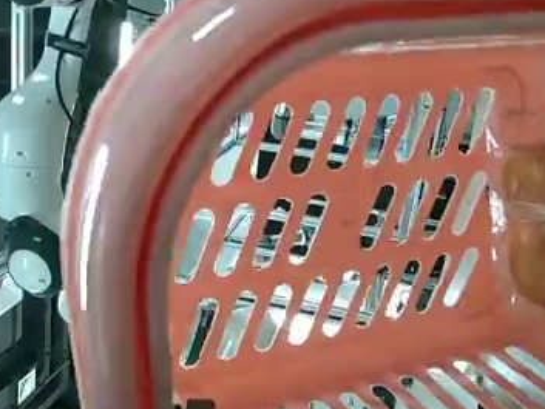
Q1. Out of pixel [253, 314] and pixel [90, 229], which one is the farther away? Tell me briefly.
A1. Seen from the camera, of pixel [253, 314] and pixel [90, 229] the further one is pixel [253, 314].

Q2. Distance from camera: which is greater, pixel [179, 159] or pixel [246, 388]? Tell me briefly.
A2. Looking at pixel [179, 159] and pixel [246, 388], the one further back is pixel [246, 388].

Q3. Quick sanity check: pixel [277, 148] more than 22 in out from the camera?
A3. no

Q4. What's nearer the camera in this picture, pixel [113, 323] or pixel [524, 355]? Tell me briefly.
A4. Of pixel [113, 323] and pixel [524, 355], nearest the camera position is pixel [113, 323].

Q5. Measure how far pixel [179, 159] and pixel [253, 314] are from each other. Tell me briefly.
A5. Straight-line distance, pixel [179, 159] to pixel [253, 314]: 7.1 in.

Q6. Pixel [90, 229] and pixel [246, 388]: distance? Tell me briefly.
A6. Taking depth into account, pixel [90, 229] and pixel [246, 388] are 7.5 in apart.

